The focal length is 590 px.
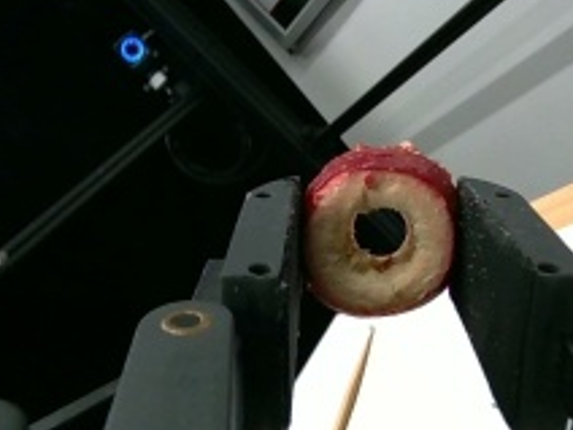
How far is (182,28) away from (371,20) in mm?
505

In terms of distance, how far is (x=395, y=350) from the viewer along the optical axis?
0.483 metres

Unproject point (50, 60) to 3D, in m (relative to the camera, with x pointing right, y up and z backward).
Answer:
(-0.567, 0.373, -1.445)

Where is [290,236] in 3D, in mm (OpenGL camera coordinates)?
(1, -3, -93)

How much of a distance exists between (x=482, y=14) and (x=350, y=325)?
774mm

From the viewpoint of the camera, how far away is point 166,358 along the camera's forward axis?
2.61 inches

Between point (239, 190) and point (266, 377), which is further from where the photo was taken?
point (239, 190)

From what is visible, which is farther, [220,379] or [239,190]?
[239,190]

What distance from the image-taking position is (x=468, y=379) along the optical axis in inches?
14.40

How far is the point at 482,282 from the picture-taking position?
3.61 inches

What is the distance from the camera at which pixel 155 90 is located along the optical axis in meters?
1.587

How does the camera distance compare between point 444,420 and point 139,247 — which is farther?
point 139,247

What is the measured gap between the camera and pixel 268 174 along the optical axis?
1.683 m

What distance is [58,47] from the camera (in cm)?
146.6

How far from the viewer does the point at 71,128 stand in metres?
1.429

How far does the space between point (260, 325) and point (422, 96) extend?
1.673 metres

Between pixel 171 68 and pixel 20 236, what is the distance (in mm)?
602
